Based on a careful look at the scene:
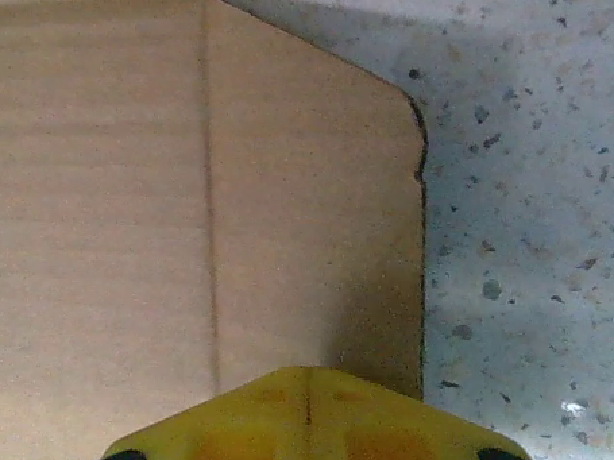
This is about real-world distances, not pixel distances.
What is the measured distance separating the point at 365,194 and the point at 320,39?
3.1 centimetres

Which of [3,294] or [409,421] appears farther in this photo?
[3,294]

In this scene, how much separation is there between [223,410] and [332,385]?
18 mm

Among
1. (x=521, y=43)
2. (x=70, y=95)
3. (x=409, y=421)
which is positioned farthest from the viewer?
(x=70, y=95)

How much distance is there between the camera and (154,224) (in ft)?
0.380

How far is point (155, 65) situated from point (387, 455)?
3.37 inches

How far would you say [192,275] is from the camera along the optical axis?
11.6cm

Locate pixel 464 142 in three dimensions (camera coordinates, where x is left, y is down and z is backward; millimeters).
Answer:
(-30, -17, -99)

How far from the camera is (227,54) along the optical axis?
10.5 cm

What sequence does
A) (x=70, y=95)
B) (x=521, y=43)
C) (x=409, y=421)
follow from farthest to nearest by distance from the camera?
(x=70, y=95) → (x=521, y=43) → (x=409, y=421)

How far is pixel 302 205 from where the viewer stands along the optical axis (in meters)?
0.106

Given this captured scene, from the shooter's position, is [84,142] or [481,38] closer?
[481,38]

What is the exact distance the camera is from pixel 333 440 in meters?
0.068

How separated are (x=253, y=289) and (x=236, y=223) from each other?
14 mm

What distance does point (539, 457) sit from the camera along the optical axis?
108 millimetres

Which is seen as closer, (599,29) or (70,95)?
(599,29)

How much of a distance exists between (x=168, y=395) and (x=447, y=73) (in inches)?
3.68

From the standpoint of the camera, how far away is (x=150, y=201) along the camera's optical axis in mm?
115

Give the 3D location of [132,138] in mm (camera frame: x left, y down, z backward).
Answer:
(38, -20, -113)

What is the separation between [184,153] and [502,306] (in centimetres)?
7.1

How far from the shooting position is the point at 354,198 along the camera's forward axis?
10.3cm

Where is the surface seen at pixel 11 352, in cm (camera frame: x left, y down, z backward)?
(7.4, 3.1, -13.3)

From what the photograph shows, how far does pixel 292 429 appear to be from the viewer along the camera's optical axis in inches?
2.76
